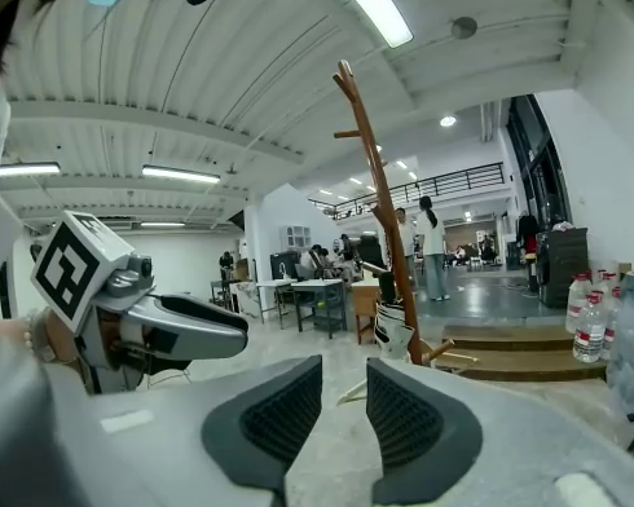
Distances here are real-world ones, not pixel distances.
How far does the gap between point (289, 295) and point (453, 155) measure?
6.722 m

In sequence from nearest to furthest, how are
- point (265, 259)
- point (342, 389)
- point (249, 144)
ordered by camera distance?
point (342, 389) → point (249, 144) → point (265, 259)

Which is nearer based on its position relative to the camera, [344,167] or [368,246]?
[368,246]

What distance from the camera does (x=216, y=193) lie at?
3.891 m

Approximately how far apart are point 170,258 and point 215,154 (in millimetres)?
3582

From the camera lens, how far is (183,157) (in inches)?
101.83

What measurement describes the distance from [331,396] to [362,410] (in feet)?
0.968

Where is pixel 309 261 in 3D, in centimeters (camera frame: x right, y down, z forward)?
(-12.8, 14.7, 347.0)

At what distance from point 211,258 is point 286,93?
15.813 ft

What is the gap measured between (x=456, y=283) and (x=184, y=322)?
418.5 cm

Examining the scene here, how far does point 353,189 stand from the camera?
20.245 ft

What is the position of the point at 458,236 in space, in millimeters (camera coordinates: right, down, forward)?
(4812, -667, 5681)

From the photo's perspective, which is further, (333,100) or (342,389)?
(333,100)

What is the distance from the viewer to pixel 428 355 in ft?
1.209

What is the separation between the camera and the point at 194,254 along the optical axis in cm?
514.0

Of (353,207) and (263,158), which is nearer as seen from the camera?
(263,158)

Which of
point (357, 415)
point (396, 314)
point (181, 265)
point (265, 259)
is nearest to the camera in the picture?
point (396, 314)

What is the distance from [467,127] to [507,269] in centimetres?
453.6

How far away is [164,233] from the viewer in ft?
15.663

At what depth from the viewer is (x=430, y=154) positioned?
580.8cm

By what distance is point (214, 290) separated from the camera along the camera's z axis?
5183 mm

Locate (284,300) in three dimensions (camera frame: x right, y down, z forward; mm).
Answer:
(-641, 895, 3689)

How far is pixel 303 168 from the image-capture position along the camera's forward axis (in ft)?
10.482
